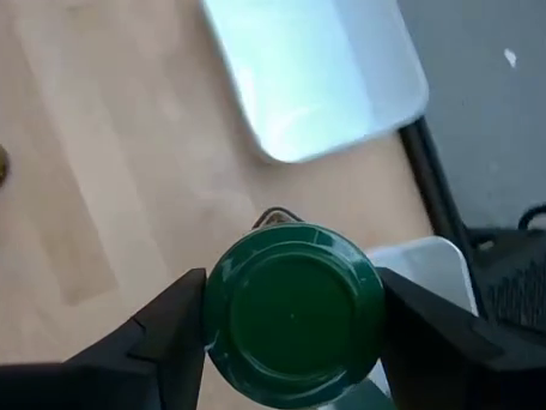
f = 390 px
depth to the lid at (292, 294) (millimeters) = 87
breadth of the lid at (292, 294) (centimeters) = 4.2
